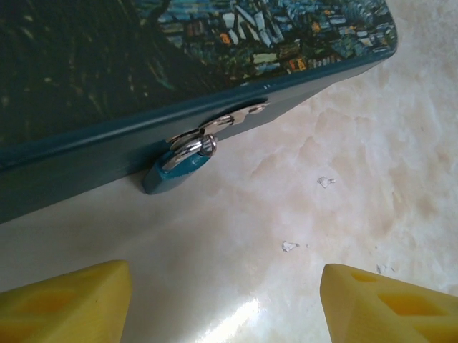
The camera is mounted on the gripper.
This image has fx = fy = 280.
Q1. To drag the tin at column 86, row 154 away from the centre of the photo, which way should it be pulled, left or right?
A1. Left.

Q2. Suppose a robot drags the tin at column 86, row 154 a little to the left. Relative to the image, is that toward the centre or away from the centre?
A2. Away from the centre.

